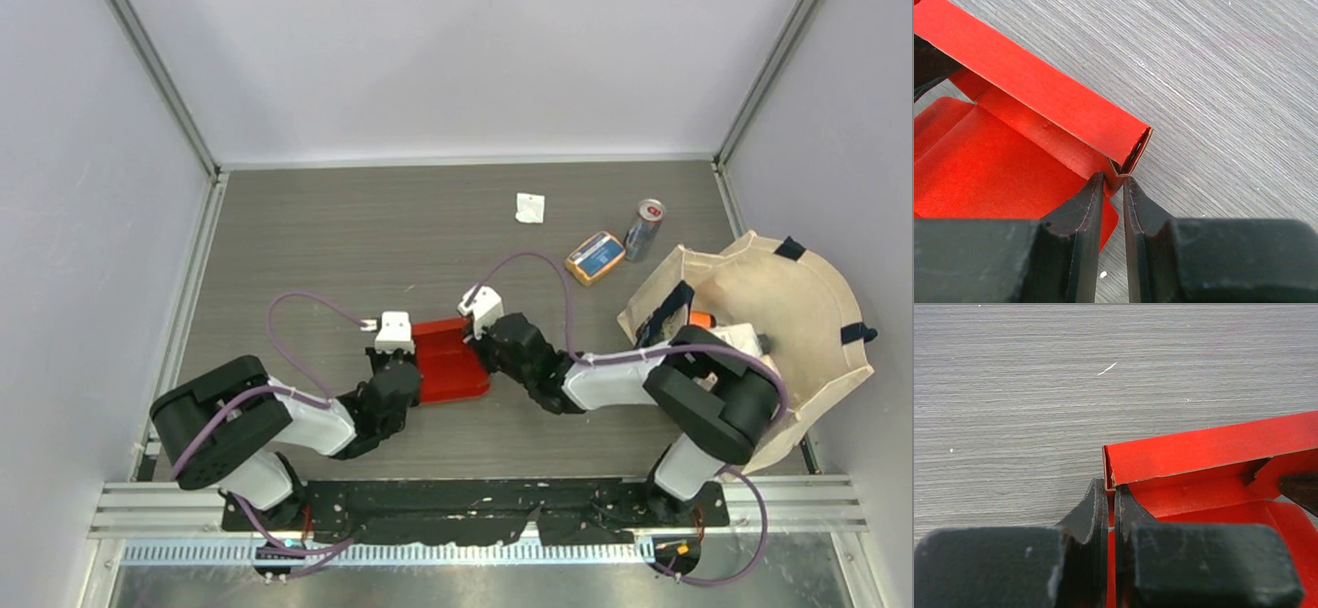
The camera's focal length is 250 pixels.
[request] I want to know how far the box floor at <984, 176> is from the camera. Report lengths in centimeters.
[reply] 15.9 cm
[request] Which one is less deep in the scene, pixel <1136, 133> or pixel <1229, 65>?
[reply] pixel <1136, 133>
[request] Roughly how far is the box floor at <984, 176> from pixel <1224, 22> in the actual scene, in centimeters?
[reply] 23.0 cm
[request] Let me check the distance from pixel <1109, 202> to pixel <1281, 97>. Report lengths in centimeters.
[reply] 16.8 cm
